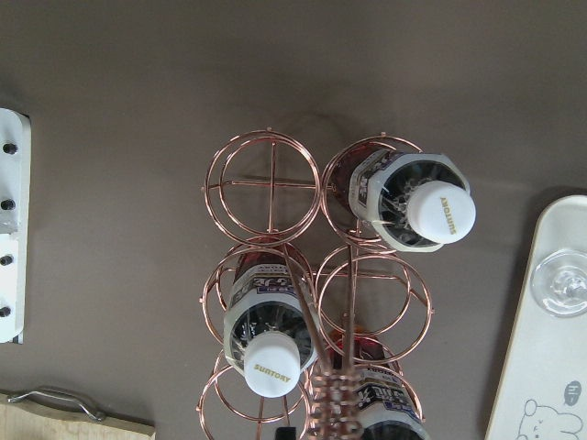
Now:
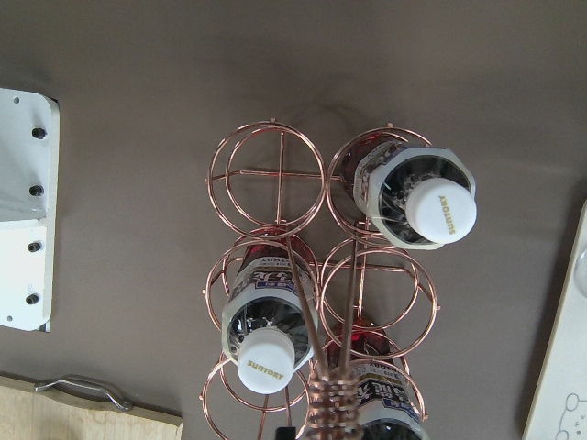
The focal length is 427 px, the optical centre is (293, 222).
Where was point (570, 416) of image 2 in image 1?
[528, 421]
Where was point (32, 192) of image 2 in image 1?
[4, 207]
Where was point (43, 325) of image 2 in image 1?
[16, 337]
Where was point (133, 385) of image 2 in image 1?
[106, 396]
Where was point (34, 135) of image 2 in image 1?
[5, 150]
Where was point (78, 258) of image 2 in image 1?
[50, 271]
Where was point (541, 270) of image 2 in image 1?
[499, 282]
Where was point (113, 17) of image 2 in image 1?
[84, 35]
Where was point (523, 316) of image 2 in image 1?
[483, 326]
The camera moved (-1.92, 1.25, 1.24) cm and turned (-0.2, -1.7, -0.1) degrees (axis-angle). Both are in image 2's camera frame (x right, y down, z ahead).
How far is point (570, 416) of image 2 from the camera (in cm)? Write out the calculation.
Same point in image 1: (528, 421)
Lens distortion: small
Corrected for the turn = (528, 421) rotated by (0.2, 1.7, 0.1) degrees = (544, 423)
Parallax in x = 544 - 570 = -26 px
Pixels from centre = 544 - 293 = 251 px
Depth = (focal length · move right - pixels from centre · move ahead) / parallax = (427 · (-1.92) - 251 · 1.24) / (-26) = (-819.84 - 311.24) / (-26) = -1131.08 / (-26) = 43.5 cm
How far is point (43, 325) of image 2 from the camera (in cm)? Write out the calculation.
Same point in image 1: (16, 337)
Lens distortion: small
Corrected for the turn = (16, 337) rotated by (0.2, 1.7, 0.1) degrees = (34, 333)
Parallax in x = 34 - 43 = -9 px, too small to triangulate
Depth ≈ 48.7 cm
